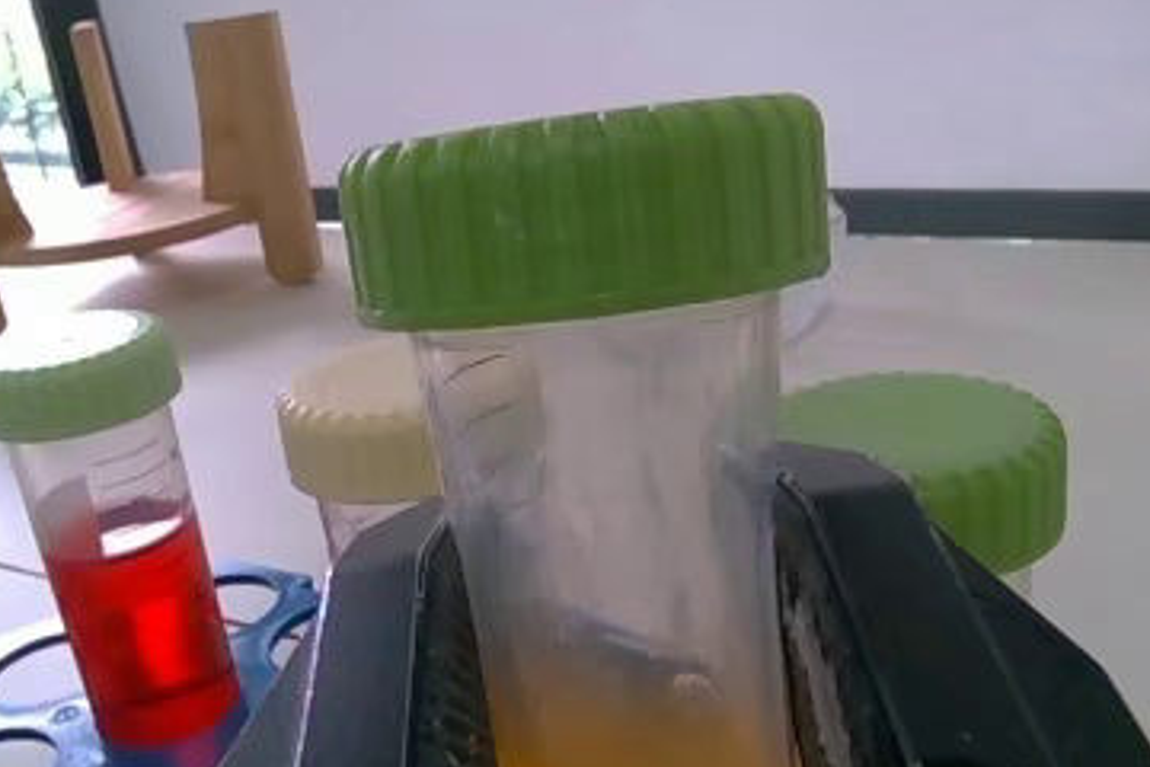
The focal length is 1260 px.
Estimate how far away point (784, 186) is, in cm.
7.8
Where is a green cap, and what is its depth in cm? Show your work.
Location: (592, 215)
Endpoints: (349, 245), (825, 186)
Size in pixels = √((825 - 349)² + (245 - 186)²) = 480 px
Physical size ≈ 3.1 cm
Distance from the camera = focal length · physical size / size in pixels = 1260 · 3.1 / 480 = 8.1 cm
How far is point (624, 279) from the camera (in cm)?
7.6
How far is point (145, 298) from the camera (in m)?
0.684
